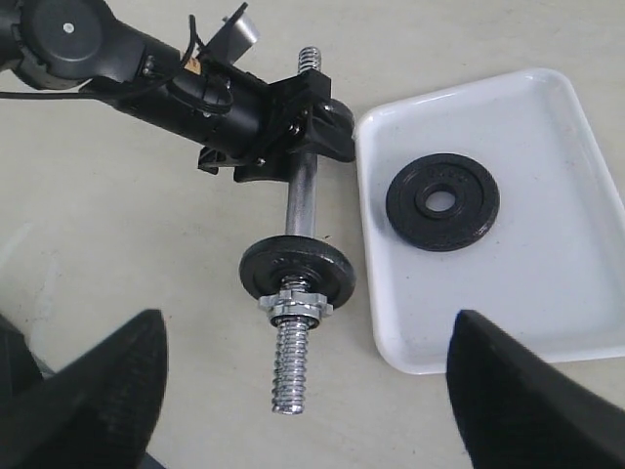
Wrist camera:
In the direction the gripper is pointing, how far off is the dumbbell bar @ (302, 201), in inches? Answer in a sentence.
To be level with the dumbbell bar @ (302, 201), the gripper must still advance 8.7 inches.
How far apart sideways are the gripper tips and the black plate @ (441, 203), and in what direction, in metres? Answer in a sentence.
To line the gripper up with the black plate @ (441, 203), it needs to move 0.118 metres to the right.
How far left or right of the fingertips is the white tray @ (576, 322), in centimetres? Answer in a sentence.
Centering the tool tip on the white tray @ (576, 322) calls for a sideways translation of 19.1 centimetres to the right.
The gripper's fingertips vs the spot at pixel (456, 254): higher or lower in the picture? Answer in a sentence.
In the picture, the gripper's fingertips appear lower than the spot at pixel (456, 254).
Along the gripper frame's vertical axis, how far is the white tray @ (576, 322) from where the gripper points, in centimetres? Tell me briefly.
Shift 11.9 centimetres down.
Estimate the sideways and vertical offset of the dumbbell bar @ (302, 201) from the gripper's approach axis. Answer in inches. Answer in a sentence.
The gripper should go 0.1 inches to the left and 1.5 inches down.
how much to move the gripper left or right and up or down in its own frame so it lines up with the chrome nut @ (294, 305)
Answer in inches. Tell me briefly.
Shift 0.3 inches to the left and 3.1 inches down.
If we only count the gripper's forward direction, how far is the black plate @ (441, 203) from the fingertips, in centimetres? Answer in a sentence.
To be level with the black plate @ (441, 203), the gripper must still advance 29.3 centimetres.
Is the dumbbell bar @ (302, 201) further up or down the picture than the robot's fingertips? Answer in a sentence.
In the picture, the dumbbell bar @ (302, 201) appears further up.
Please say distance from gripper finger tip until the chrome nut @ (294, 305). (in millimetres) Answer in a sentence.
The distance from the fingertips to the chrome nut @ (294, 305) is 166 millimetres.
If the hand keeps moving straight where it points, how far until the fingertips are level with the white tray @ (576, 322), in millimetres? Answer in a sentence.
The gripper's remaining advance to be level with the white tray @ (576, 322) is 192 millimetres.
